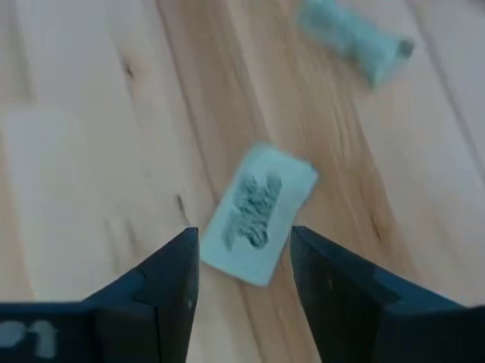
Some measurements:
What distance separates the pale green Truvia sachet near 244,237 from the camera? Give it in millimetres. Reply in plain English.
Approximately 152 mm.
